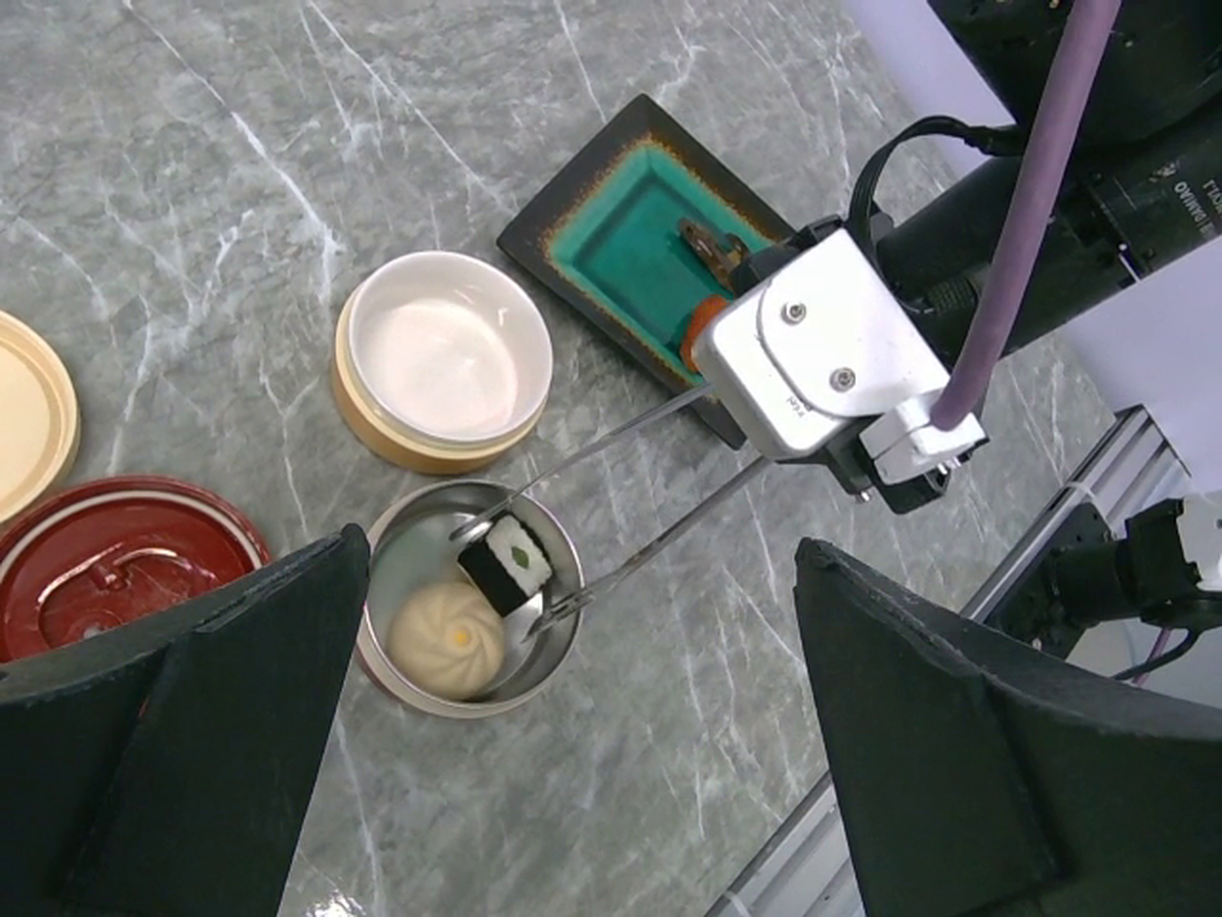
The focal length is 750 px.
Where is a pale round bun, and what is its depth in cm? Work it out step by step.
Location: (447, 635)
Endpoints: (408, 599), (489, 680)
Size in pixels = sqrt((489 - 408)**2 + (680 - 599)**2) = 115 px
True size ~ 5.6 cm
Distance from the camera = focal length * true size / size in pixels = 750 * 5.6 / 115 = 36.5 cm
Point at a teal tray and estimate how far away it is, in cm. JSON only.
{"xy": [596, 234], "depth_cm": 51.3}
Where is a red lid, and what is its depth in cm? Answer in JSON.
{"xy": [117, 549], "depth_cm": 33.8}
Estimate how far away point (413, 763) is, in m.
0.372
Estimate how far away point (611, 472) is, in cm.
47.5
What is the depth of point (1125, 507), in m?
0.721
